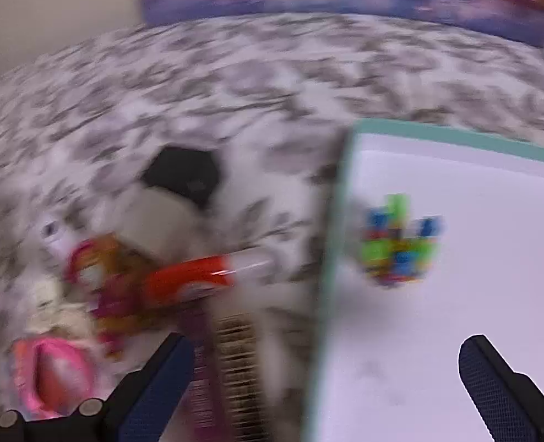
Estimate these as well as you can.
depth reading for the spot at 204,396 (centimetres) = 16.2
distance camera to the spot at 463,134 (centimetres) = 20.3
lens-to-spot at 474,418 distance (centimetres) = 13.5
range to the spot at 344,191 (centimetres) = 19.2
